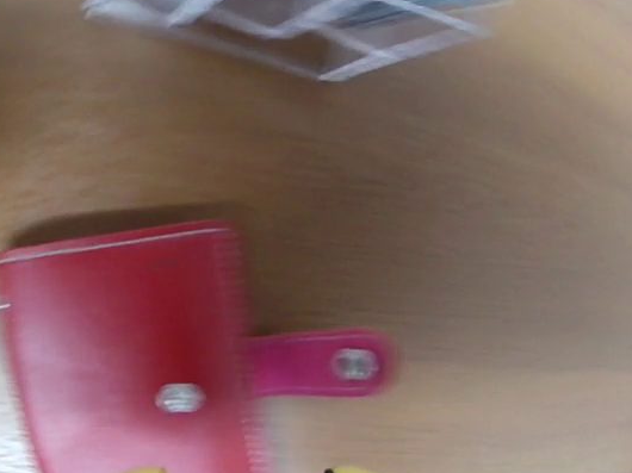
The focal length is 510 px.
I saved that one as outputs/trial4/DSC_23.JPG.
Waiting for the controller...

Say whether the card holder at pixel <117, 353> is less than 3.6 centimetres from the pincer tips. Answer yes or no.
No.
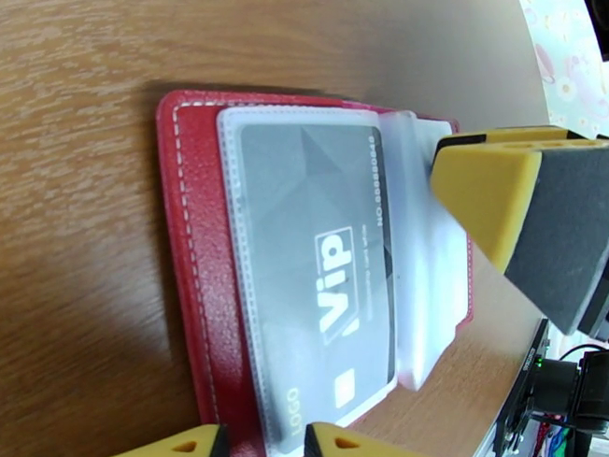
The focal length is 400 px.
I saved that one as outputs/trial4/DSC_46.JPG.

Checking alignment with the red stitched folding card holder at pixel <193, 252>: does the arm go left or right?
Left.
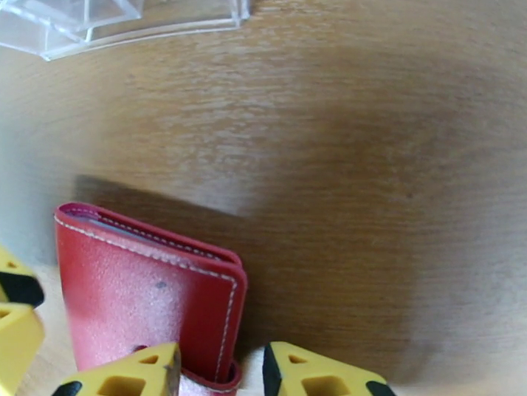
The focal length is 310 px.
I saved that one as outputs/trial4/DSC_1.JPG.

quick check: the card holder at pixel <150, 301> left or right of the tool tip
Left.
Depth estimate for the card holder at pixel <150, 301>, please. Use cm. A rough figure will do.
9 centimetres.
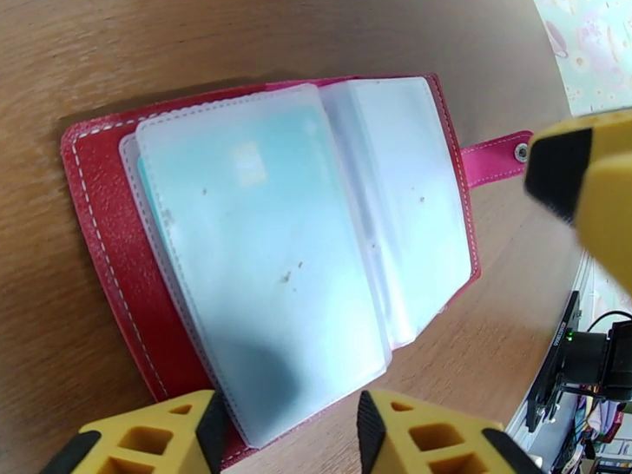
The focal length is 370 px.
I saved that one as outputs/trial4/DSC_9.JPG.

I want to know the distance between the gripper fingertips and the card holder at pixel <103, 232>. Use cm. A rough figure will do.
7 centimetres.
